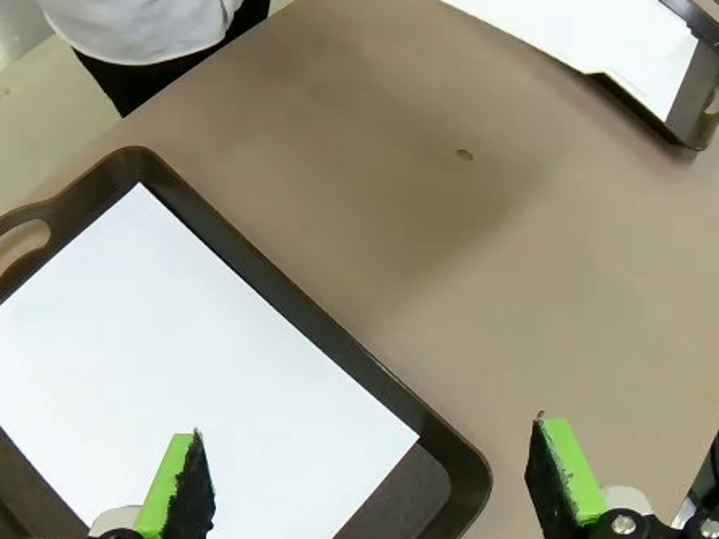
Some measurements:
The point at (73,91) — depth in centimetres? 141.4 centimetres
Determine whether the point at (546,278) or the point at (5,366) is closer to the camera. the point at (5,366)
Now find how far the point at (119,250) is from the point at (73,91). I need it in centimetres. 123.8 centimetres
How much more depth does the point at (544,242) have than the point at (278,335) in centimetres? 8.3 centimetres
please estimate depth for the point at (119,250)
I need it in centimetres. 42.7 centimetres
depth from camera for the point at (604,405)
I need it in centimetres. 46.6 centimetres
